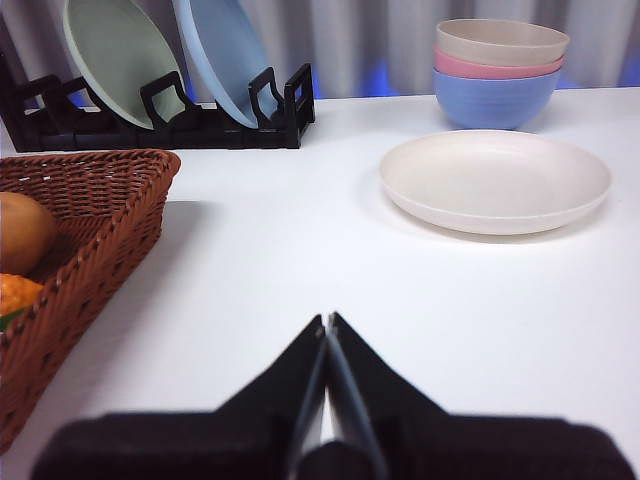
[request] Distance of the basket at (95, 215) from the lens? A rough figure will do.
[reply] about 412mm
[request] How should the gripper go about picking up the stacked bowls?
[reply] Lift them one at a time from the top, holding the rim gently so the stack doesn't tip.
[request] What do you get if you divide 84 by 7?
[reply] 84 divided by 7 is 12.
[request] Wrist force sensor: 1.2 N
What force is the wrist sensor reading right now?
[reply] The wrist force sensor reads 1.2 N.
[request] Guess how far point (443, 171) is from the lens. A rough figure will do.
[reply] about 463mm
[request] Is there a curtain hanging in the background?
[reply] Yes, a grey curtain hangs behind the table.
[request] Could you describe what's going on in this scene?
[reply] A dark gripper is reaching over a white tabletop set with dishes. There is a pale plate lying flat, a stack of bowls behind it, and a black rack holding more plates upright. A brown woven basket with what looks like fruit sits on the left, and a grey curtain hangs at the back.
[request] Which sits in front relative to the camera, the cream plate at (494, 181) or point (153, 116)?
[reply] the cream plate at (494, 181)
